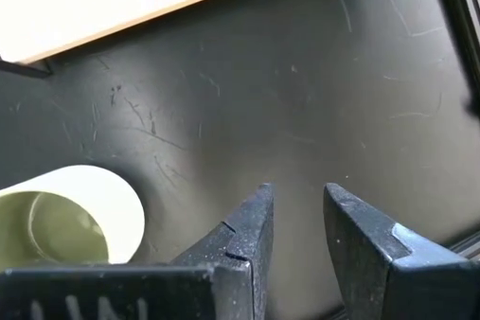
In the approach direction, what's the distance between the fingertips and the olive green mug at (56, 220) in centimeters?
13.7

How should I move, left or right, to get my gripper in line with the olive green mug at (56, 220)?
left

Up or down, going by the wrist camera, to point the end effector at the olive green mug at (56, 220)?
down

